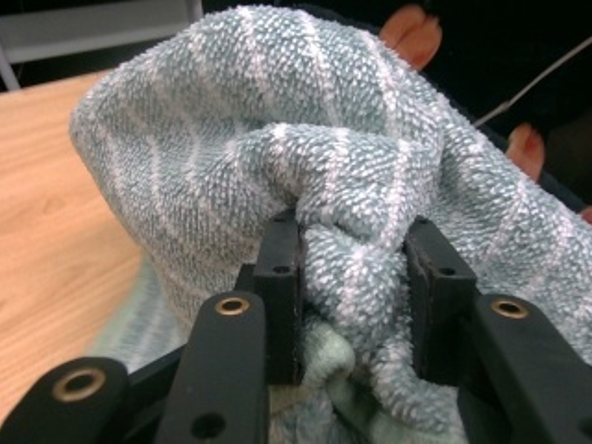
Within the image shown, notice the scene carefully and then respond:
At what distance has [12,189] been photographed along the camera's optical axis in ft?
0.785

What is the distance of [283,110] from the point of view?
0.313ft

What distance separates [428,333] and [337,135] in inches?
1.85

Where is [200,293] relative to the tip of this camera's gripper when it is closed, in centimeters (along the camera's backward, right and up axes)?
(-0.4, -4.0, -1.3)

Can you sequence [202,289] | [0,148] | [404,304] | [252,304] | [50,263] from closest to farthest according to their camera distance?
[252,304] < [404,304] < [202,289] < [50,263] < [0,148]

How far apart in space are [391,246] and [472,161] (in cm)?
2.9

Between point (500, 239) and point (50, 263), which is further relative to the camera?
point (50, 263)

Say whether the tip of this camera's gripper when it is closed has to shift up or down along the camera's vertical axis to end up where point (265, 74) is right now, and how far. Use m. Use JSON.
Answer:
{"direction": "up", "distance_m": 0.041}

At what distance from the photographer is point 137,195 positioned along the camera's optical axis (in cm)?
11.1

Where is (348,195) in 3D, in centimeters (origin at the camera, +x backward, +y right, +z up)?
(-8.9, 1.2, 0.6)

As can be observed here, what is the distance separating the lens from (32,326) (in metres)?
0.170

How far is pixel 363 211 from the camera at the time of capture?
8.8 centimetres

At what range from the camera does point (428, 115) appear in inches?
3.74

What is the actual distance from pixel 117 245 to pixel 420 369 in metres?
0.172

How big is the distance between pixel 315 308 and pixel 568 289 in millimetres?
56

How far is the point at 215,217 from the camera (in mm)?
100

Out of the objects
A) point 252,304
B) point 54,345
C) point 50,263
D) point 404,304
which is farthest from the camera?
point 50,263

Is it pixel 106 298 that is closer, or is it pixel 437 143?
pixel 437 143

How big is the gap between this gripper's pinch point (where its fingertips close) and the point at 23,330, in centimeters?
14.3

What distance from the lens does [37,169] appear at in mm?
256

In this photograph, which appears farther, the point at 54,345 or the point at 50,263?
the point at 50,263

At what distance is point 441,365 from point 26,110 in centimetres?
35.4

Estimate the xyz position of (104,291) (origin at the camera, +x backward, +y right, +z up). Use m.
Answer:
(-0.184, -0.087, -0.032)

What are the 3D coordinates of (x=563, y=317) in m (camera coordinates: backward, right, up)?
(-0.086, 0.059, -0.021)

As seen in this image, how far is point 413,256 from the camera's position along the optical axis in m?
0.085

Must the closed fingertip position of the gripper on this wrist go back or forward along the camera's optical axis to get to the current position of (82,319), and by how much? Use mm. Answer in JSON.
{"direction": "forward", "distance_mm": 60}

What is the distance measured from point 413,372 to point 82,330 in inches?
5.64
